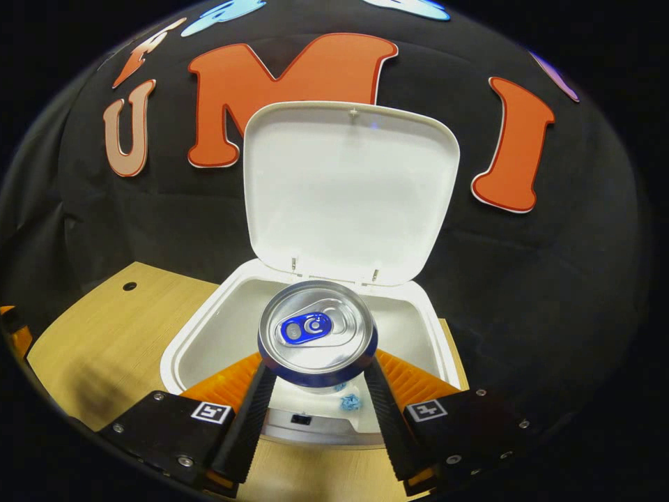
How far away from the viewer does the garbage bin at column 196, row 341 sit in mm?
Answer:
135
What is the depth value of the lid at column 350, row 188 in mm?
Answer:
190
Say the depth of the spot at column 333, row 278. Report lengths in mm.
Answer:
234
